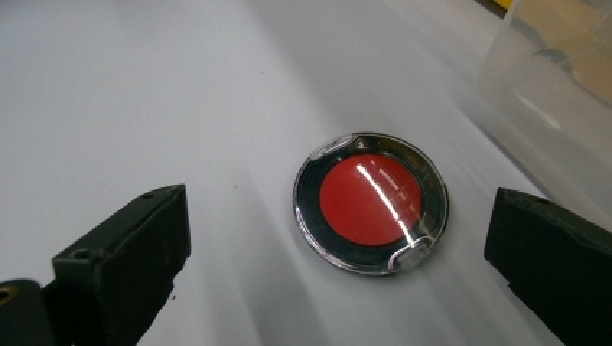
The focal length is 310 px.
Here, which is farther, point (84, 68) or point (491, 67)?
point (84, 68)

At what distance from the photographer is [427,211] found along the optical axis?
12.3 cm

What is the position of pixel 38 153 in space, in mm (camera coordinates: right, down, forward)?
(-140, -10, 163)

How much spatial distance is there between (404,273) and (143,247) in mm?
91

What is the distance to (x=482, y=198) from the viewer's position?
0.130m

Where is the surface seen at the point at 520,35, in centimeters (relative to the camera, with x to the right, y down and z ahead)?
(12.1, -7.7, 17.5)

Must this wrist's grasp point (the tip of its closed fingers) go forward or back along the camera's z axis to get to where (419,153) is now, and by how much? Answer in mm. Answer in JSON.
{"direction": "forward", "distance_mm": 23}

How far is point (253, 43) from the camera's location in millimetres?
191

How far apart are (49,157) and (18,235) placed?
1.64 inches

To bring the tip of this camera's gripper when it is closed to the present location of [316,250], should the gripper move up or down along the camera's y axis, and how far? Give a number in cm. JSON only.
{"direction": "down", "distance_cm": 2.3}

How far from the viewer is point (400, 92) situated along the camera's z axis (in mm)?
162

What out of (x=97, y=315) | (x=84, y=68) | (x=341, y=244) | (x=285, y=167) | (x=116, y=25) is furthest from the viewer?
(x=116, y=25)

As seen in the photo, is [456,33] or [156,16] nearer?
[456,33]

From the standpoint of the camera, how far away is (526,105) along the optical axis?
151 mm

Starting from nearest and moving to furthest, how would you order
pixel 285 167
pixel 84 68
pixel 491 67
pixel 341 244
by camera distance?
pixel 341 244
pixel 285 167
pixel 491 67
pixel 84 68

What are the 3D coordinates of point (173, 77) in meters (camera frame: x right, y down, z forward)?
(-0.077, -0.056, 0.183)

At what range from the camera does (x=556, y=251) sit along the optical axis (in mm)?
66

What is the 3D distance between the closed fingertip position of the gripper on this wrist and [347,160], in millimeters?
28

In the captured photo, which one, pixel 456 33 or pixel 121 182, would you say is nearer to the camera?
pixel 121 182

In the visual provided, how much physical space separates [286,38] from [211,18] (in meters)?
0.058

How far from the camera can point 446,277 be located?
0.116 meters

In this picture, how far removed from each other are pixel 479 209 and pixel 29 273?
0.188 metres

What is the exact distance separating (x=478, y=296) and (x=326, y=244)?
0.188ft

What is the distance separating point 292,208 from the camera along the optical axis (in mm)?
135

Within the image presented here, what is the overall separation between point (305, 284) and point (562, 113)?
143 millimetres

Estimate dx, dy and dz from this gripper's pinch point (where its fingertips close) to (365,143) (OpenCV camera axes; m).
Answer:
(0.018, -0.020, 0.027)

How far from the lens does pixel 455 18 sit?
0.616 feet
